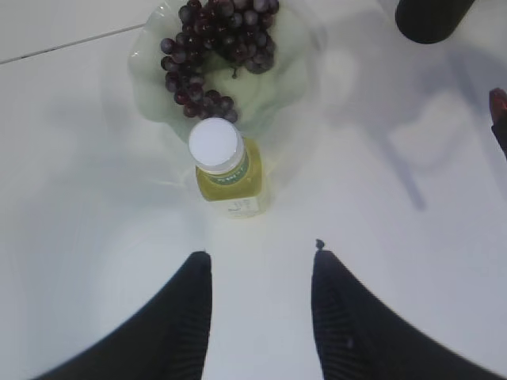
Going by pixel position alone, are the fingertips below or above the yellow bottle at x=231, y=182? The fingertips appear below the yellow bottle at x=231, y=182 in the picture.
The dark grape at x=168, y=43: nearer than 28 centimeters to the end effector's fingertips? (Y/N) N.
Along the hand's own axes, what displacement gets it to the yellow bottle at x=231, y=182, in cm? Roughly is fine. Move the gripper 2 centimeters left, 5 centimeters down and 21 centimeters forward.
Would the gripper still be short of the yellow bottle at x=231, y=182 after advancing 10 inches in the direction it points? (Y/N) N.
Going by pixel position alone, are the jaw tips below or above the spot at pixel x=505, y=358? The jaw tips appear above the spot at pixel x=505, y=358 in the picture.
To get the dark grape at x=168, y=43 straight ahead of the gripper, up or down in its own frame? In the gripper's frame, the vertical direction toward the dark grape at x=168, y=43 is up.
